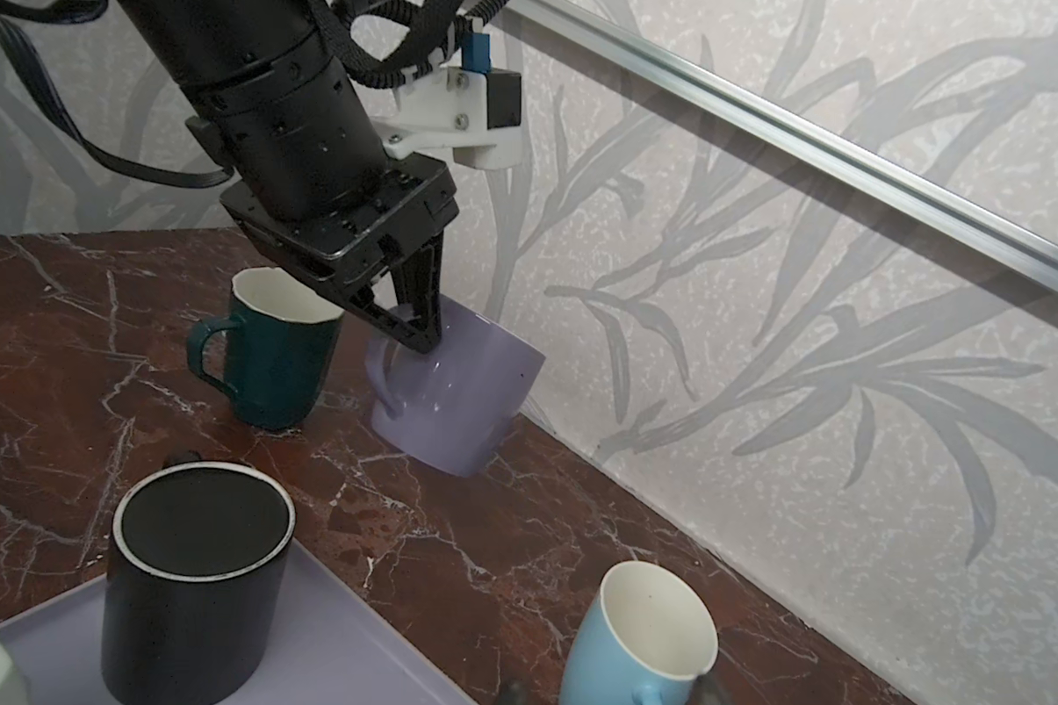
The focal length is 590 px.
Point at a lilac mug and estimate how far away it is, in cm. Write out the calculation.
Location: (456, 396)
Endpoints: (368, 343), (514, 424)
Span in the image = sqrt((514 - 368)^2 + (424 - 343)^2) = 167 px
True span: about 9.3 cm
Depth = focal length * true span / span in the image = 590 * 9.3 / 167 = 32.9 cm
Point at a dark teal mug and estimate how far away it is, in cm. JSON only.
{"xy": [269, 361], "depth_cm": 47.1}
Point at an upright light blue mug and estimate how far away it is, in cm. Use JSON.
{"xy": [635, 662], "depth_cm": 34.1}
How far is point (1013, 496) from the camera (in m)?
0.553
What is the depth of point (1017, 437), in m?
0.542
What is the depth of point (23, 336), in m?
0.484
